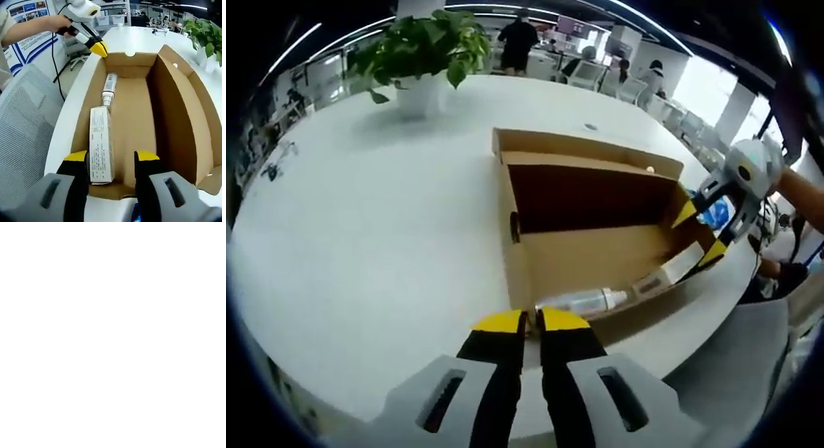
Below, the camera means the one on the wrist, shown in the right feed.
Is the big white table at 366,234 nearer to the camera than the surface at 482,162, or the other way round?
the big white table at 366,234
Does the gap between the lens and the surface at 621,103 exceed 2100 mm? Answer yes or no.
no
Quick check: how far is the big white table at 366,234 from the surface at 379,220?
28 mm
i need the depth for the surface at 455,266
207 mm
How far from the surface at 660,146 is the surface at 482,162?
688 mm
